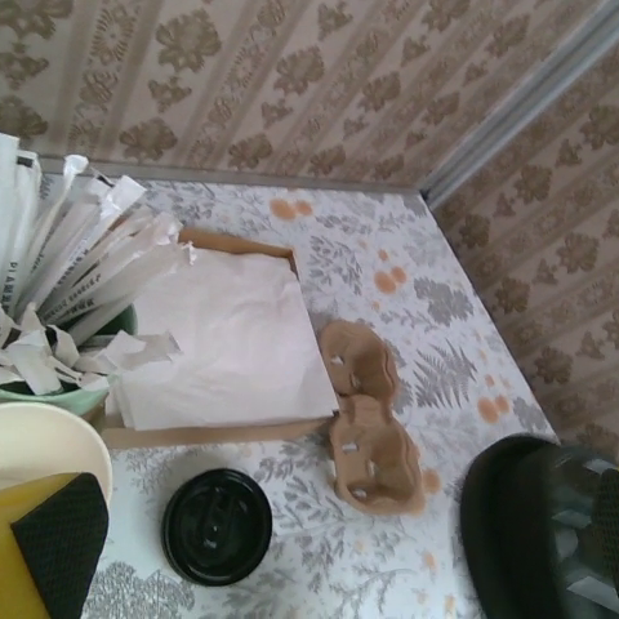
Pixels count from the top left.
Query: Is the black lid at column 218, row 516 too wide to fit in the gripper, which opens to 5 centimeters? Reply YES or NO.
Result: YES.
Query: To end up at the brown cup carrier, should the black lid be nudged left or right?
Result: Right.
